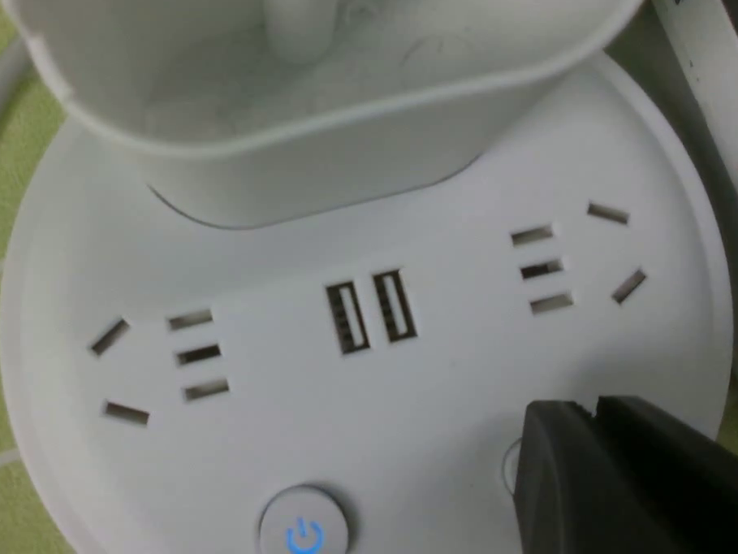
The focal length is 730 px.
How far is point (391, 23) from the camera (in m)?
0.127
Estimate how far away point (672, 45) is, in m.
0.134
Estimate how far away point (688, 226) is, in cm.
12.5
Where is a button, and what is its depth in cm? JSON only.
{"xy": [304, 528], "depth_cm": 11.8}
